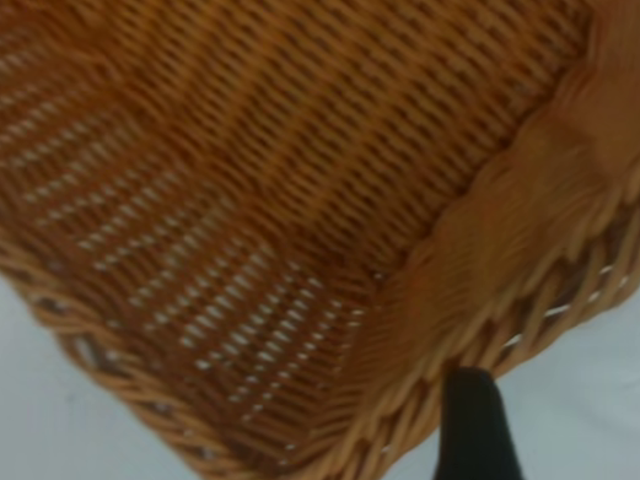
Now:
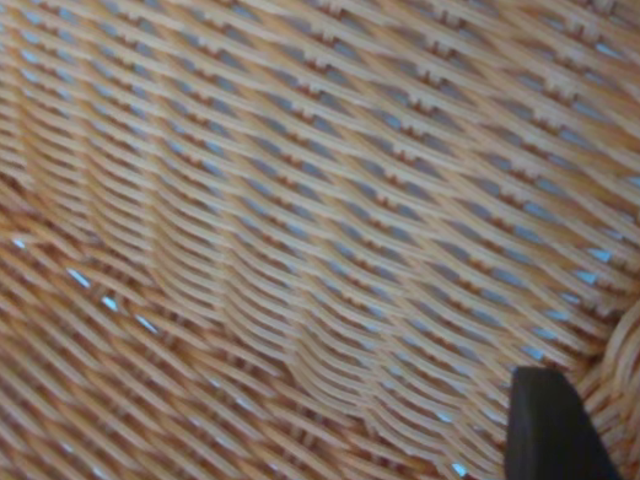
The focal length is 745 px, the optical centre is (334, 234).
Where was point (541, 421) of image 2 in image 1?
on the gripper
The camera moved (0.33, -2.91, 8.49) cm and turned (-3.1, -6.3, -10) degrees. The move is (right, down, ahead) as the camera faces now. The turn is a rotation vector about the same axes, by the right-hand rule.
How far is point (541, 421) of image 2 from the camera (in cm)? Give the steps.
In image 1: it moves with the camera, so can't triangulate
Depth ≈ 10.4 cm
